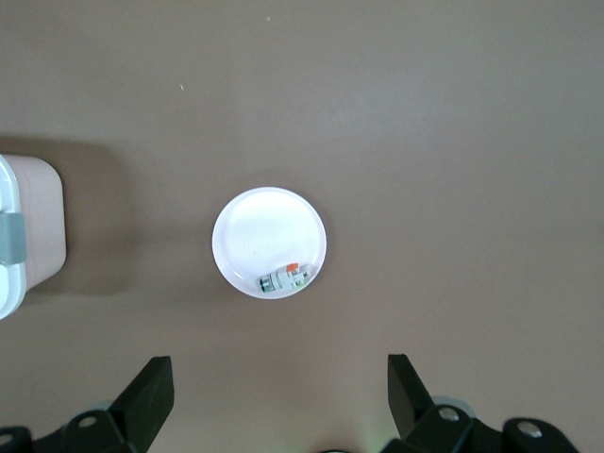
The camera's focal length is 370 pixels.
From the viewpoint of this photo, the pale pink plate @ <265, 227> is 59.9cm away.
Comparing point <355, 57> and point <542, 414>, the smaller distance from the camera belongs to point <355, 57>.
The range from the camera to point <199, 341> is 63.6cm.
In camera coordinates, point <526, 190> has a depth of 59.3cm.
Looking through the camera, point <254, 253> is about 60.6cm away.
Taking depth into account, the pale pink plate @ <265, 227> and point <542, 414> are 61.2cm apart.
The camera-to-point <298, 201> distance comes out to 58.4cm.
